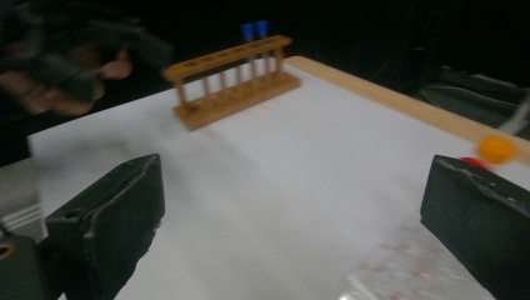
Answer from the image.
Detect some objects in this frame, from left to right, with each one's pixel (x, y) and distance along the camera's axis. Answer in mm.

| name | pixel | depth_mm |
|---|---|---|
| wooden test tube rack | [196, 114] | 446 |
| blue capped test tube | [261, 25] | 468 |
| clear plastic bag | [413, 264] | 178 |
| orange ball | [493, 149] | 188 |

